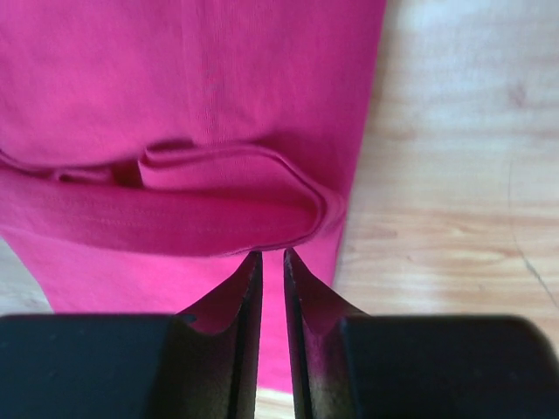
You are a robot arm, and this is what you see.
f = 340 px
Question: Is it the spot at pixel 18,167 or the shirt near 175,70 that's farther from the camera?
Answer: spot at pixel 18,167

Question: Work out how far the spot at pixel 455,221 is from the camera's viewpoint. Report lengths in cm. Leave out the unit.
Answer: 15.5

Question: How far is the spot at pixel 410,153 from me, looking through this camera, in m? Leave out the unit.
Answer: 0.138

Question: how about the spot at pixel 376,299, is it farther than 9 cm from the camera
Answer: yes

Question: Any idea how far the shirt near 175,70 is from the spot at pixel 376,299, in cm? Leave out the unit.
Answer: 16.6

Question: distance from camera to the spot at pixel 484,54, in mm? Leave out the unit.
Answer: 110

